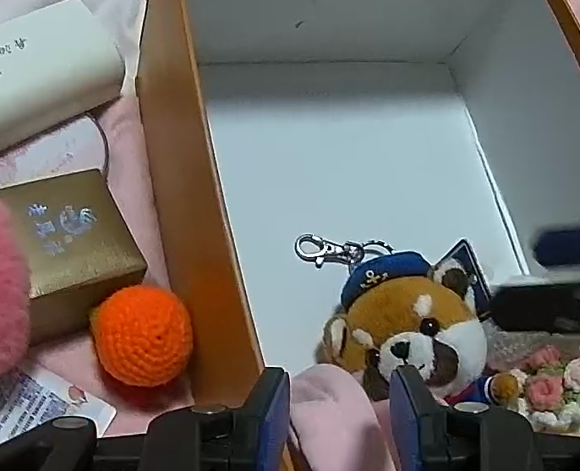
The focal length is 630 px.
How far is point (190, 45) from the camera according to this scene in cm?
22.4

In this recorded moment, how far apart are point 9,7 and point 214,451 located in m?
0.31

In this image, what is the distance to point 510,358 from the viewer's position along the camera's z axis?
0.956ft

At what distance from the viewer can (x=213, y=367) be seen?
0.779 ft

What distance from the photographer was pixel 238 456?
10.2 centimetres

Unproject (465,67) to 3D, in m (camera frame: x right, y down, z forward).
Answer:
(0.117, -0.114, 0.404)

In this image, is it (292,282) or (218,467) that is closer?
(218,467)

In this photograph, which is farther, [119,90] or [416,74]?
[416,74]

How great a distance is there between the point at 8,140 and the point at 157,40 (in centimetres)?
9.5

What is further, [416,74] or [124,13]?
[416,74]

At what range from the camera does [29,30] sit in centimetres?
30.5

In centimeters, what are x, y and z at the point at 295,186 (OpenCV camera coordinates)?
(0.3, -2.7, 35.0)

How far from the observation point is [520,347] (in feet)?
0.96

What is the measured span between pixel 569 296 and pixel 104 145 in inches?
9.48

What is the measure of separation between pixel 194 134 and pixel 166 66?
5.3 cm

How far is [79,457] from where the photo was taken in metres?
0.09

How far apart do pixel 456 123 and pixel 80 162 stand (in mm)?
240

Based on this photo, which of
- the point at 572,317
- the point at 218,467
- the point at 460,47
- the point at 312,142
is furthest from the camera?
the point at 460,47

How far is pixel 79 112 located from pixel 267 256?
12.8cm

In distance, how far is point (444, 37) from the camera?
39.1cm

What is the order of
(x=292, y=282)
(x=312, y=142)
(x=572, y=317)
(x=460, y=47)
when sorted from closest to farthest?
(x=572, y=317)
(x=292, y=282)
(x=312, y=142)
(x=460, y=47)

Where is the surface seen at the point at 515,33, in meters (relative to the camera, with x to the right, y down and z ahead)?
(0.135, -0.123, 0.351)

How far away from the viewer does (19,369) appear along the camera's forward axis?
256 millimetres
